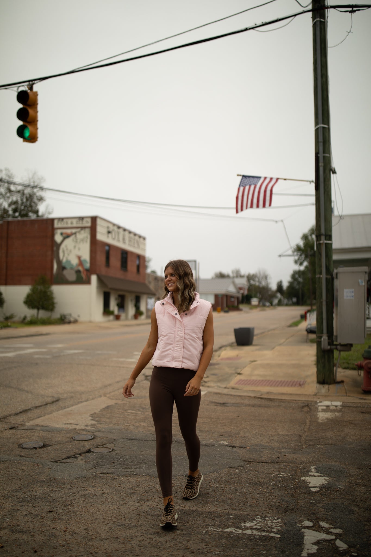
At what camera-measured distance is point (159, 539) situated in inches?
118

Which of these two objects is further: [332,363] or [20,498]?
[332,363]

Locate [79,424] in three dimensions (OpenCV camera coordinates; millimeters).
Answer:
(-1474, 2030, 6133)

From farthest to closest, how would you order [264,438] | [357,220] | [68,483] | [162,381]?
1. [357,220]
2. [264,438]
3. [68,483]
4. [162,381]

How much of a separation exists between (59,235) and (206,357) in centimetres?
3485

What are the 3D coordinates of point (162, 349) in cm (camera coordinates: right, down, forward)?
(-18, 56, 347)

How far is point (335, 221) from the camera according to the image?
16.1 m

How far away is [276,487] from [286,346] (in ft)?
39.1

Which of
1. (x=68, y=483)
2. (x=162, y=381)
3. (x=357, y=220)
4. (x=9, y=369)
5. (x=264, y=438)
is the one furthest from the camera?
(x=357, y=220)

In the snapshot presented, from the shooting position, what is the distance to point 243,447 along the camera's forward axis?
5.12 m

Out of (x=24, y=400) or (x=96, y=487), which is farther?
(x=24, y=400)

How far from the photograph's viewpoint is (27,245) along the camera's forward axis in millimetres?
37188

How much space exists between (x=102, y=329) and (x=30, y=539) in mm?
27078

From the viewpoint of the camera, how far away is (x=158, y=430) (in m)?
3.34

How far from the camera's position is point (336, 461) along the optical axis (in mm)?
4543

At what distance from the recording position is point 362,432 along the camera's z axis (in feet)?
18.4

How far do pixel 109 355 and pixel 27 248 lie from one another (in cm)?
2658

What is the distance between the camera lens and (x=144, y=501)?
11.9 feet

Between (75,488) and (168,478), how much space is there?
1114mm

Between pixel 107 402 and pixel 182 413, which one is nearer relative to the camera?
pixel 182 413

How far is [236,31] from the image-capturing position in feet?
26.7

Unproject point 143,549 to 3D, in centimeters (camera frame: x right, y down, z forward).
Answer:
(-27, 175, 286)

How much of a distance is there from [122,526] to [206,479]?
115cm
